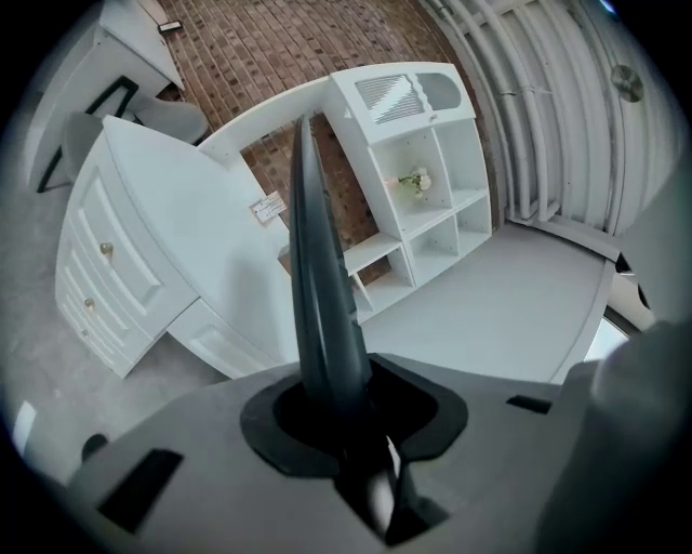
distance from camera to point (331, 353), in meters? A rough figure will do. It's 0.07 m away.
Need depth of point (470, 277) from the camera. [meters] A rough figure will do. The depth is 1.06 m.
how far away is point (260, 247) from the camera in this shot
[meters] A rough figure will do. The depth is 0.56 m.
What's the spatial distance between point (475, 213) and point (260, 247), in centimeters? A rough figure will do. The distance is about 123 cm.
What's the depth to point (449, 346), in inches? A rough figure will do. That's 31 in.
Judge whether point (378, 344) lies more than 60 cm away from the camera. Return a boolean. True
